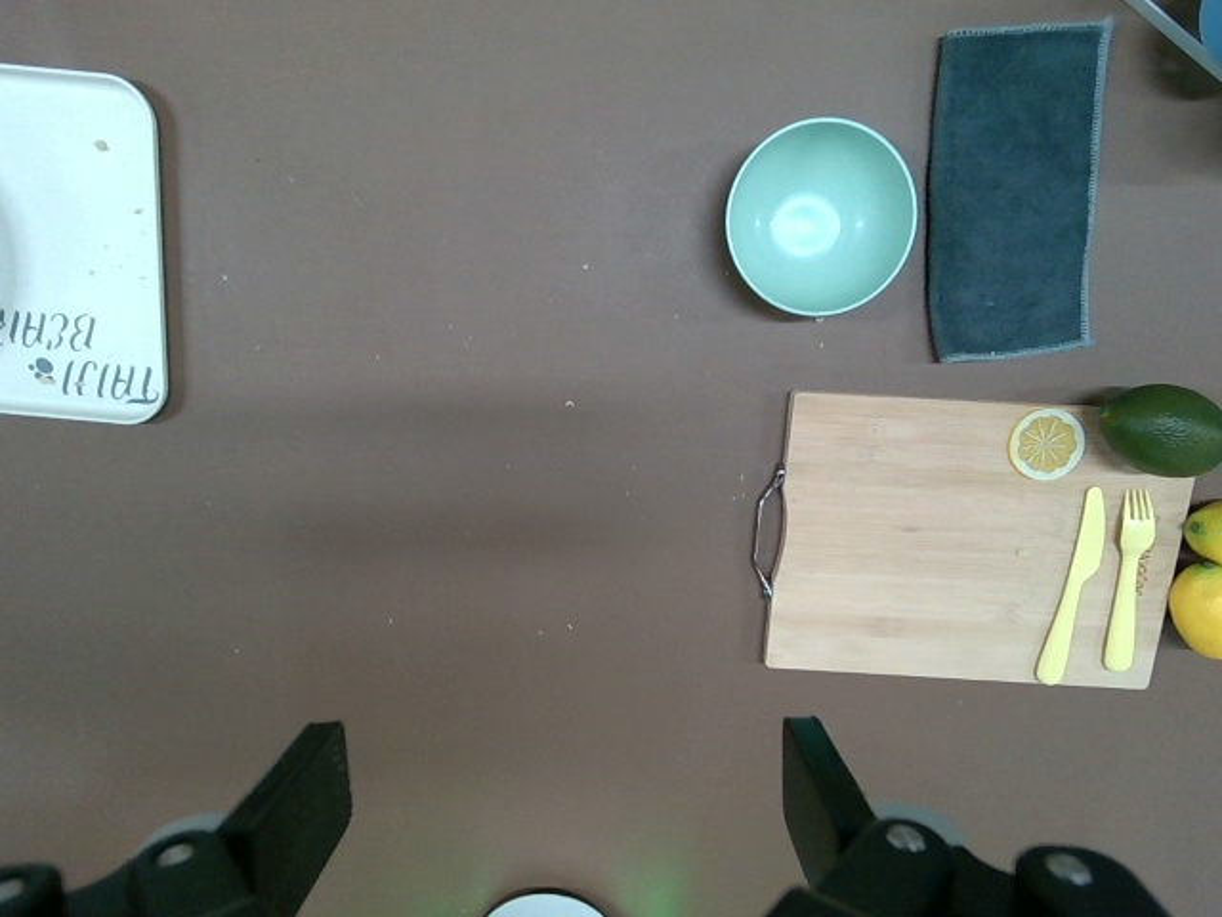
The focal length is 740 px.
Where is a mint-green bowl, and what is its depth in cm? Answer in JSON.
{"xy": [821, 211], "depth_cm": 55.4}
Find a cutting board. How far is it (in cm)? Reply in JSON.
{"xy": [923, 562], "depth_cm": 61.0}
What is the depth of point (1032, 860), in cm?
9.8
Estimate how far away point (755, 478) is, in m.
0.607
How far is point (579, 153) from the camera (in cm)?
55.8
